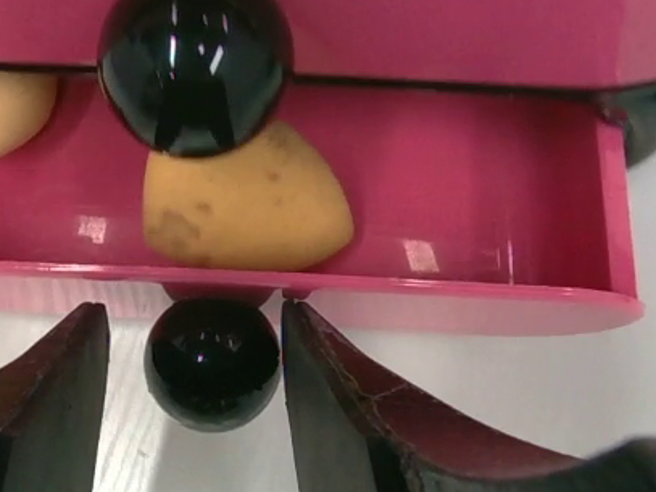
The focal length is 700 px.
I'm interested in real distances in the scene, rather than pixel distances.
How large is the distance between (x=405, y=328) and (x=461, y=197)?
0.035 m

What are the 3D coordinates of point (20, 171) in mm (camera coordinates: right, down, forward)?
(-79, -19, 169)

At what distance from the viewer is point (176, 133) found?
0.100 meters

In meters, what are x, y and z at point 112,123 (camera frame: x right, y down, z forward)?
(-0.055, -0.031, 0.171)

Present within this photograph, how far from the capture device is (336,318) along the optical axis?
0.174 metres

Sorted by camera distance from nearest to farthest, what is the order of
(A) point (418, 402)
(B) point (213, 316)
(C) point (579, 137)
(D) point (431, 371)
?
1. (A) point (418, 402)
2. (B) point (213, 316)
3. (C) point (579, 137)
4. (D) point (431, 371)

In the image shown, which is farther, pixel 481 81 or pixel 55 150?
pixel 55 150

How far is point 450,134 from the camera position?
0.585 feet

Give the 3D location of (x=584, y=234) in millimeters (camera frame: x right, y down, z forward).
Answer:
(53, -3, 161)

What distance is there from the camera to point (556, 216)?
0.556 ft

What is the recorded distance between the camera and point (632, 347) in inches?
7.67

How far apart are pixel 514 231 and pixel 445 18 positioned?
0.072 m

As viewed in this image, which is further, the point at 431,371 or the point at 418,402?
the point at 431,371

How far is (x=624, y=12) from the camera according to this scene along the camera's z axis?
115mm

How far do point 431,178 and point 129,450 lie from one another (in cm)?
10.3

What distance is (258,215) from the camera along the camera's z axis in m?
0.155

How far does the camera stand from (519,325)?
17.5 centimetres

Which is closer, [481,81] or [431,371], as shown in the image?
[481,81]

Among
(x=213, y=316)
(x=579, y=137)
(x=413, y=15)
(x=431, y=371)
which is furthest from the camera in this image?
(x=431, y=371)

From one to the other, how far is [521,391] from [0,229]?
13.9 centimetres

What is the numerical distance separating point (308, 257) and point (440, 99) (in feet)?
0.172

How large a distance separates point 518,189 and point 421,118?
0.028 metres

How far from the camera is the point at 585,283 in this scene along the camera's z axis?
0.159 meters
